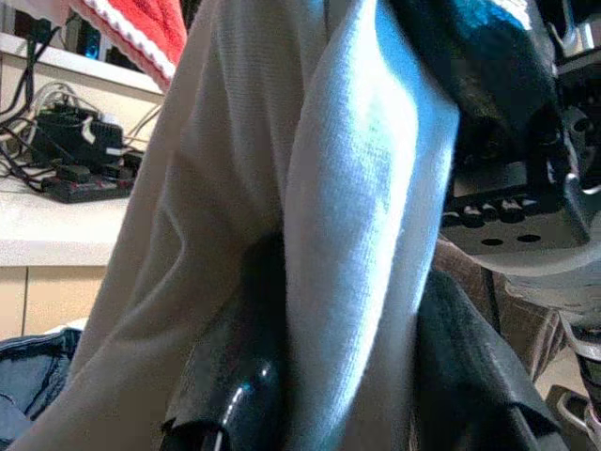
**Question:** Find the depth of the surface at (144, 202).
**Answer:** about 0.104 metres

**Question:** How far does the surface at (33, 365) lie from the point of view of this shot?
**Answer:** about 0.317 metres

**Question:** The surface at (496, 222) or the surface at (288, 298), which one's closer?
**Answer:** the surface at (288, 298)

**Question:** Estimate how far from the lens the surface at (115, 433) is.
**Answer:** about 0.086 metres

**Question:** distance from camera to the surface at (233, 119)?
**Answer:** about 0.080 metres

**Question:** Give me the direct distance from the surface at (288, 298) to the surface at (144, 202).
**Answer:** about 0.062 metres

**Question:** What's the 3D distance the surface at (33, 365) to the surface at (233, 119)?
**Answer:** about 0.346 metres

**Question:** Could you work out the distance between the surface at (256, 134) and the surface at (115, 433)?
**Answer:** about 0.074 metres

